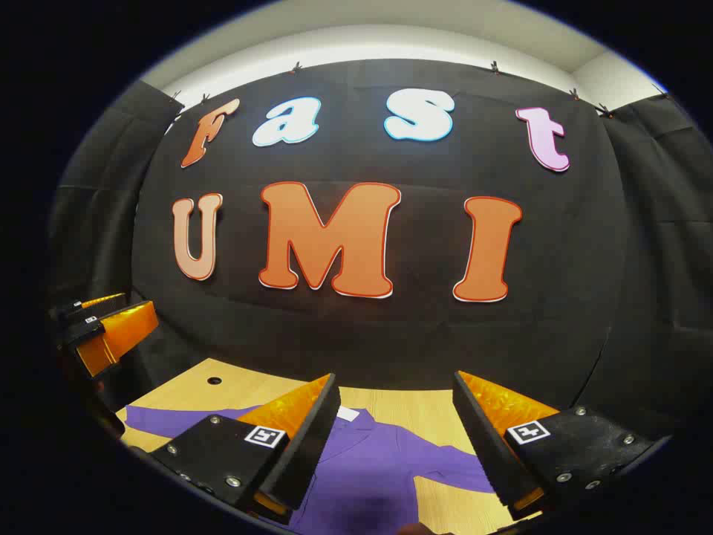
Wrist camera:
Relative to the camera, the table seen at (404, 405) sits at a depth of 22.9 inches.
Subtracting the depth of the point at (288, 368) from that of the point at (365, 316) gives -4.1 inches.
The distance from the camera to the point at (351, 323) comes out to 23.6 inches.
